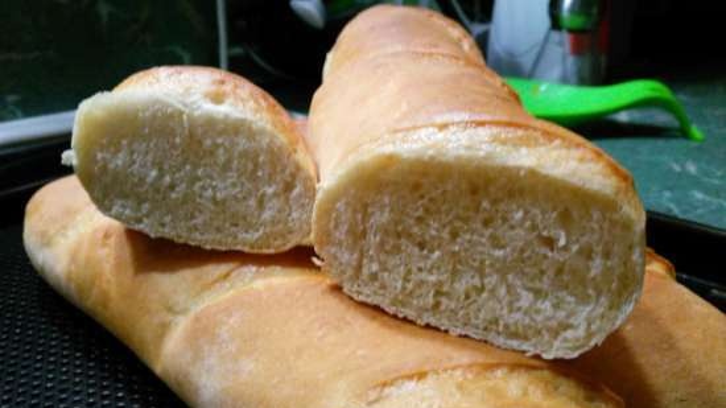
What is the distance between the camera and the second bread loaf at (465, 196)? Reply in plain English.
Its depth is about 26.8 cm.

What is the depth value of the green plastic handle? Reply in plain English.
Its depth is about 54.3 cm.

